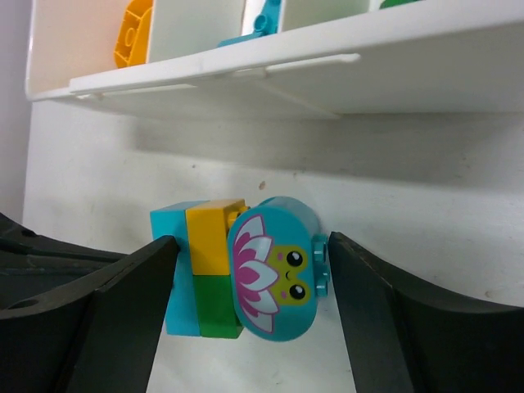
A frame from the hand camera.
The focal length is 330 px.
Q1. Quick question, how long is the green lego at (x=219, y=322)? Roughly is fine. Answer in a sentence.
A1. The maximum extent of the green lego at (x=219, y=322) is roughly 3 cm.

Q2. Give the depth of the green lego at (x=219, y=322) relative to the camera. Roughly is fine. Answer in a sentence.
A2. From the viewpoint of this photo, the green lego at (x=219, y=322) is 15 cm away.

